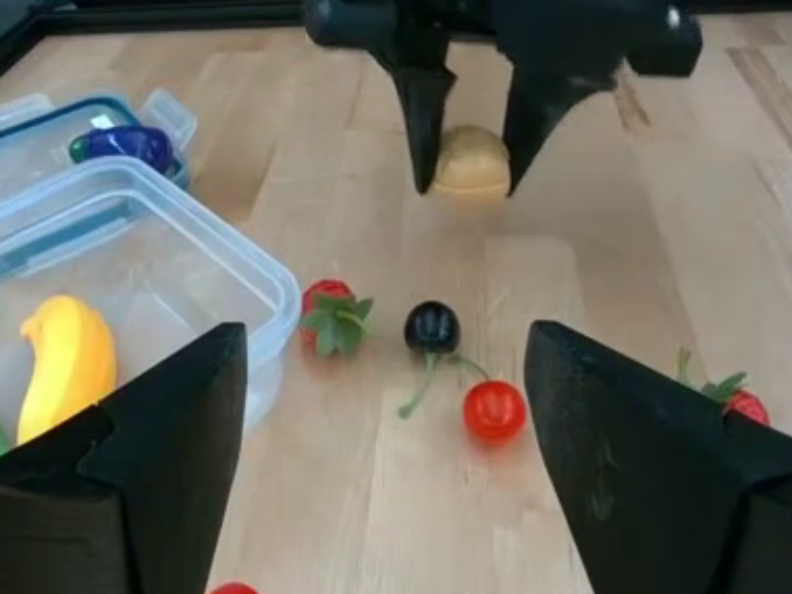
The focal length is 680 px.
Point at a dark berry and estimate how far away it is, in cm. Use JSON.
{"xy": [429, 325], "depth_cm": 30.5}
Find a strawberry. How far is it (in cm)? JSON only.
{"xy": [327, 320], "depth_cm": 30.5}
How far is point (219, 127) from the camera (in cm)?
49.9
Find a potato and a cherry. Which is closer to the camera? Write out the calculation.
Potato: pixel (472, 169), depth: about 33.3 cm
Cherry: pixel (495, 410), depth: about 26.7 cm
Comparison: 26.7 < 33.3
Closer to the camera: cherry
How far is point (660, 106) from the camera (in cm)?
46.5
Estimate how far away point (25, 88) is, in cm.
57.9
